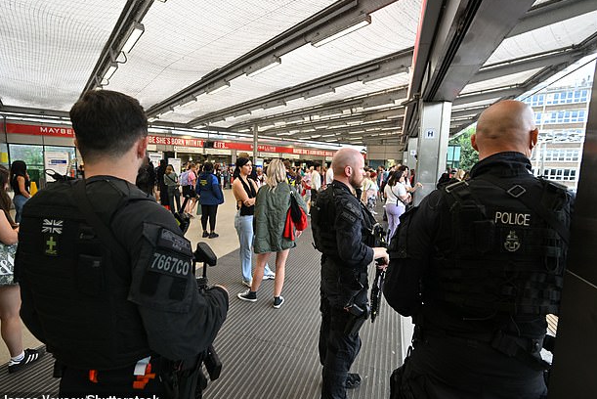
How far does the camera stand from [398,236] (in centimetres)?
126

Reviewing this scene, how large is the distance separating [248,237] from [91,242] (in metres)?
2.99

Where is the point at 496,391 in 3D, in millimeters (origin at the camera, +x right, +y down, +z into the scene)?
(700, 678, 1043)

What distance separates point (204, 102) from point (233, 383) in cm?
988

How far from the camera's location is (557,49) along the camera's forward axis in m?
4.44

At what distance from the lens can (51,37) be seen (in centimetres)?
480

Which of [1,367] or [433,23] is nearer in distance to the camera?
[1,367]

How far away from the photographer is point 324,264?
6.63ft

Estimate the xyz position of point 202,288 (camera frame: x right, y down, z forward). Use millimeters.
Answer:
(-387, 356, 1172)

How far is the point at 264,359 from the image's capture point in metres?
2.41

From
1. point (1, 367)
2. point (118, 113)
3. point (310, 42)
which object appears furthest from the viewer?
point (310, 42)

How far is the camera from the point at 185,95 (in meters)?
9.10

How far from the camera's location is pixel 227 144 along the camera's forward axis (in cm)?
2097

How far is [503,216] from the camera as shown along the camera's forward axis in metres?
1.03

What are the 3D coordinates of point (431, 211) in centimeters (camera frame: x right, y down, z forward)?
(52, 5, 117)

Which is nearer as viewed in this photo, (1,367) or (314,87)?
(1,367)

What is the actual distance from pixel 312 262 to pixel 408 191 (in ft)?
9.20

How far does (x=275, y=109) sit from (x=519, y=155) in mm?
11403

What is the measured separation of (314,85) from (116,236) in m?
7.43

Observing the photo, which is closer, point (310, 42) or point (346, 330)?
point (346, 330)

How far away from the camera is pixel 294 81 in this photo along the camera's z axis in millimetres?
7350

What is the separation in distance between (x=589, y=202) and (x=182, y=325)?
42.7 inches

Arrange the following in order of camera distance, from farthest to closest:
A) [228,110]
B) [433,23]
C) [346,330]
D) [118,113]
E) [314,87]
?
[228,110] → [314,87] → [433,23] → [346,330] → [118,113]
